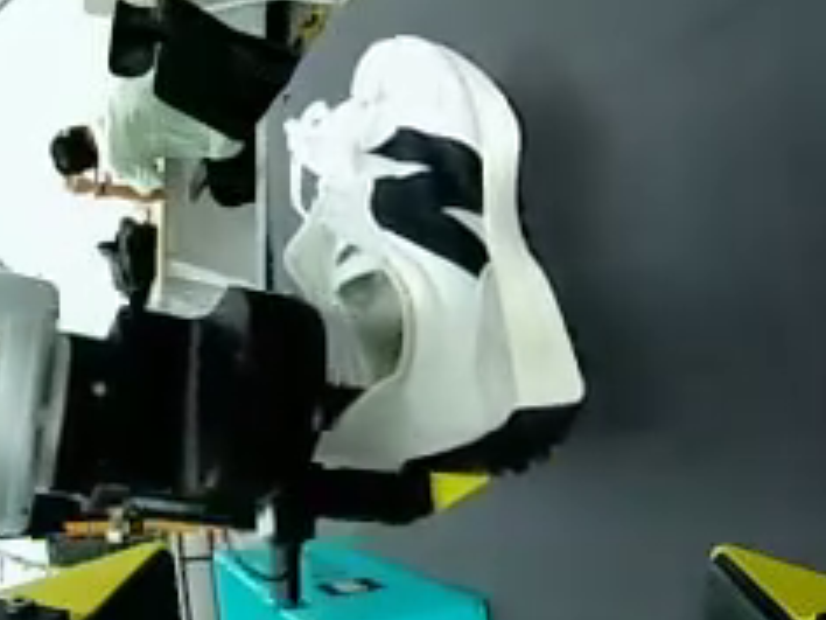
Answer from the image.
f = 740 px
**How far is the shoe at (425,281) from me, looking through this camera?**
Close to 34.3 cm.

**Could you tell me the width of the shoe at (425,281)?**
About 12.3 cm, judging by the image.

